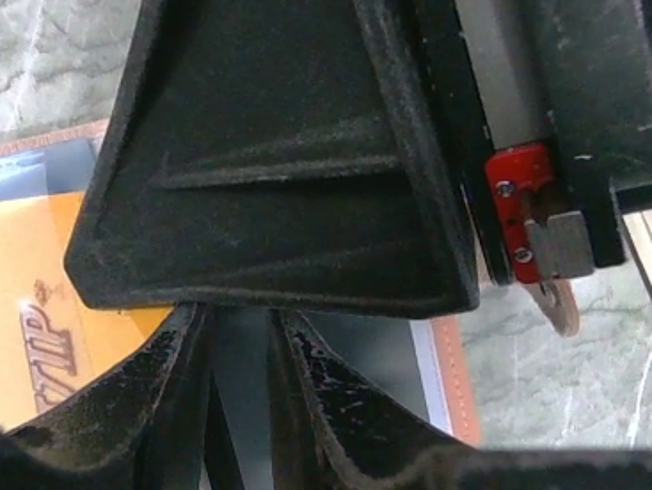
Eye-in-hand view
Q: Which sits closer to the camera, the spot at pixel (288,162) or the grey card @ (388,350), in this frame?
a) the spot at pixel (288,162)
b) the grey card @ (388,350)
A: a) the spot at pixel (288,162)
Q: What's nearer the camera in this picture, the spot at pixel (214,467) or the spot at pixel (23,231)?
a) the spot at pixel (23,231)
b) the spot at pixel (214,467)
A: a) the spot at pixel (23,231)
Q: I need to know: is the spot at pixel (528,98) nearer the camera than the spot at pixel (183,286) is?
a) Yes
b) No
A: a) Yes
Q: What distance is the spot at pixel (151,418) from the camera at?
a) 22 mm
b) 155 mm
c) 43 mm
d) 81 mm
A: d) 81 mm
